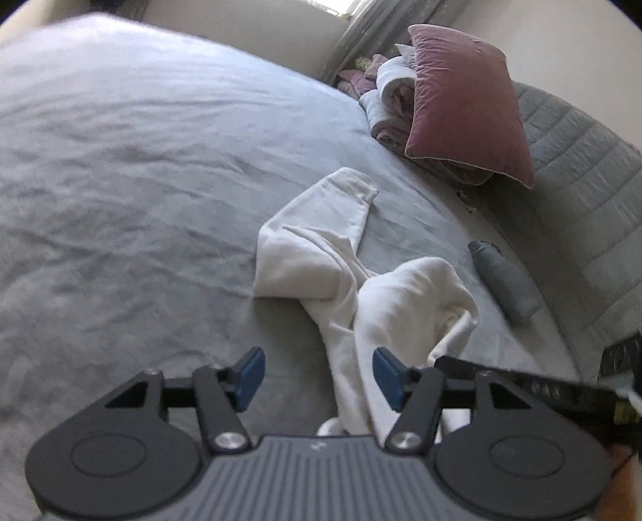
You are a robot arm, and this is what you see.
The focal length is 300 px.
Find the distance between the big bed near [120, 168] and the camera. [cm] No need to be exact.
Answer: roughly 25 cm
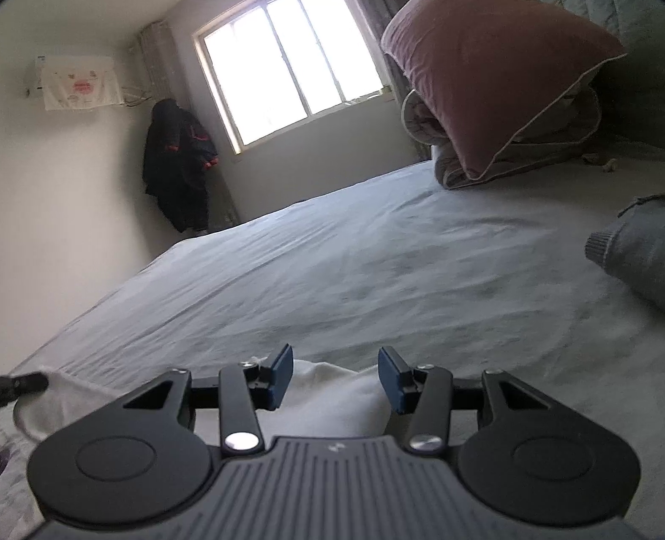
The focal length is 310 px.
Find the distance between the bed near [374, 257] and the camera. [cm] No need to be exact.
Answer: roughly 42 cm
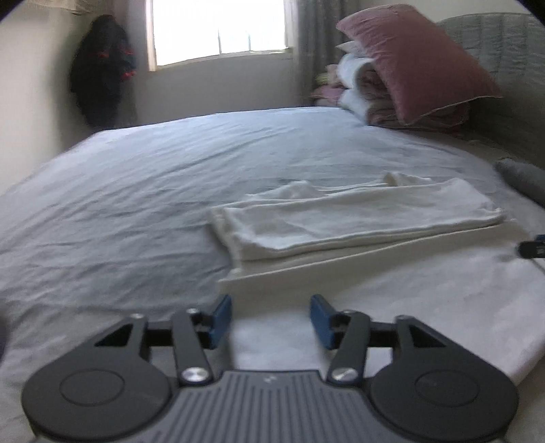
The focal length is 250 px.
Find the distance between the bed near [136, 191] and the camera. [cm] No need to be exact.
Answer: roughly 36 cm
